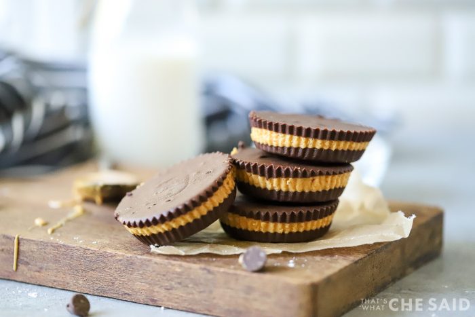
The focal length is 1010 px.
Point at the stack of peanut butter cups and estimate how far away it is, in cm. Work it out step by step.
Location: (292, 176)
Edge pixels: (237, 237), (340, 121)
Size in the image = sqrt((340 - 237)**2 + (237 - 121)**2) = 155 px
Physical size ~ 8.3 cm
Depth = focal length * physical size / size in the image = 1010 * 8.3 / 155 = 54.1 cm
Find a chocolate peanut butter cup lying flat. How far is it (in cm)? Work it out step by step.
Location: (309, 137)
Edge pixels: (252, 129), (367, 144)
Size in the image = sqrt((367 - 252)**2 + (144 - 129)**2) = 116 px
Physical size ~ 6.2 cm
Depth = focal length * physical size / size in the image = 1010 * 6.2 / 116 = 54.0 cm
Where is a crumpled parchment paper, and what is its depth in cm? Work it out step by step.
Location: (343, 229)
Edge pixels: (152, 252), (412, 215)
Size in the image = sqrt((412 - 152)**2 + (252 - 215)**2) = 263 px
Physical size ~ 14.4 cm
Depth = focal length * physical size / size in the image = 1010 * 14.4 / 263 = 55.3 cm
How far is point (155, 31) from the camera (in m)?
0.843
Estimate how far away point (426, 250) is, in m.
0.590
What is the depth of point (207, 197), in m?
0.515
